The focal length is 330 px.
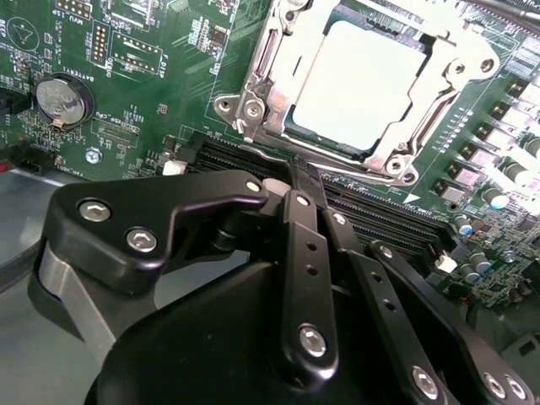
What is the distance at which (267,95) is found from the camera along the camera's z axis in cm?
13.8

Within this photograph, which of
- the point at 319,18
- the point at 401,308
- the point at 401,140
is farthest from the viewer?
the point at 401,140

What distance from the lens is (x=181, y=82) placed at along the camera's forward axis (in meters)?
0.141

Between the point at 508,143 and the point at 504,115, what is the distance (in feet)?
0.063

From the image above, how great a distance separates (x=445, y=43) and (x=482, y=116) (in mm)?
40

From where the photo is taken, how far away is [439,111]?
0.139 m

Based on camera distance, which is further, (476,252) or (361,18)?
(476,252)

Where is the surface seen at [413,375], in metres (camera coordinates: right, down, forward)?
(0.028, 0.035, 0.065)

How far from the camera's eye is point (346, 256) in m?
0.104

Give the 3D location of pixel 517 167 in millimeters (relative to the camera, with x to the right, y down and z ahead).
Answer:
(115, -15, 153)

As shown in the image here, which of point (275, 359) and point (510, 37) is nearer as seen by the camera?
point (275, 359)

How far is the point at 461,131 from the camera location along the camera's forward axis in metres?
0.149

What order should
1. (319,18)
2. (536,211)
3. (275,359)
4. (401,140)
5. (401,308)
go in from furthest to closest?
(536,211)
(401,140)
(319,18)
(401,308)
(275,359)

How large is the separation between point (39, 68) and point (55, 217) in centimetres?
10.5

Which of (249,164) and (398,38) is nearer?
(398,38)

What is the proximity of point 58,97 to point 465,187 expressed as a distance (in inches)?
7.52

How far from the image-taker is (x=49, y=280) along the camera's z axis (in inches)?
2.97

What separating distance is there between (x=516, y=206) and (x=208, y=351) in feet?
0.580

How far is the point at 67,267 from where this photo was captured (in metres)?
0.071

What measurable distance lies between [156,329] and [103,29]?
4.86 inches

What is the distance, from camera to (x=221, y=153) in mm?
153

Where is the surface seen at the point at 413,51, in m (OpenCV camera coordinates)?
(0.055, -0.056, 0.125)

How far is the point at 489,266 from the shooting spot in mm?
183
